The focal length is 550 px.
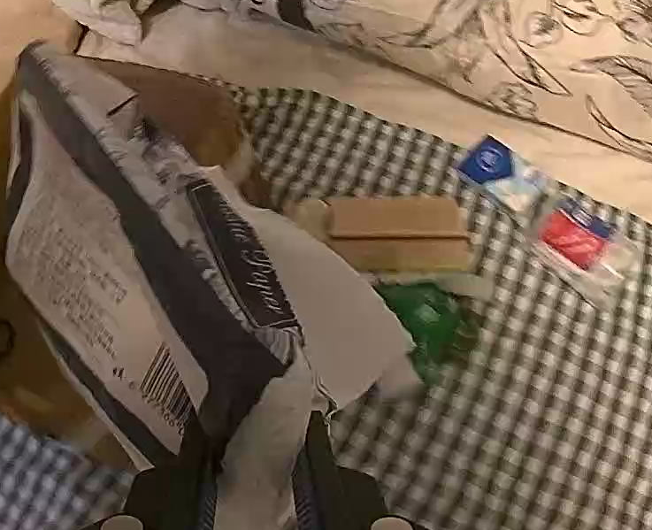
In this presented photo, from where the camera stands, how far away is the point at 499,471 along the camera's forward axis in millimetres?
350

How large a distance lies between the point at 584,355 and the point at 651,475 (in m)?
0.109

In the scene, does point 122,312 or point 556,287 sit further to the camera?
point 556,287

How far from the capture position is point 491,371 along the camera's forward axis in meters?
0.385

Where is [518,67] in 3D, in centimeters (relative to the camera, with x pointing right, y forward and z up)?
(17.5, 44.0, 17.3)

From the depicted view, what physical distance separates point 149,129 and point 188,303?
57 mm

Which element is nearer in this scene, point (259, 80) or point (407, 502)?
point (407, 502)

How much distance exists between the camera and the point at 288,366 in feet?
0.356

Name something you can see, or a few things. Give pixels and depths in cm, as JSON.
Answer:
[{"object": "red packet", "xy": [578, 239], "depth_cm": 41.4}, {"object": "blue packet", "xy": [498, 168], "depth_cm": 46.3}, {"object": "dark-bordered tissue pack", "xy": [122, 257], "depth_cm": 13.6}, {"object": "brown box", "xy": [396, 226], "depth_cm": 43.0}]

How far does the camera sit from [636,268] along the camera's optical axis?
0.402 metres

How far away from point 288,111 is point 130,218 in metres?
0.430

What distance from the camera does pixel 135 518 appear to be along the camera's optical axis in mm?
74

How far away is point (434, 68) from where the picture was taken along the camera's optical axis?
481mm

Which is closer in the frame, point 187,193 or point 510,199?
point 187,193

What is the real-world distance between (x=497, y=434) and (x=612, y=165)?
275 millimetres

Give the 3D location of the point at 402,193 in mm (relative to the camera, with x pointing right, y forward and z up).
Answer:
(68, 474, 63)

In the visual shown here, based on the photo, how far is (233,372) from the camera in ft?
0.357

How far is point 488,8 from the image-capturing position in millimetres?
424
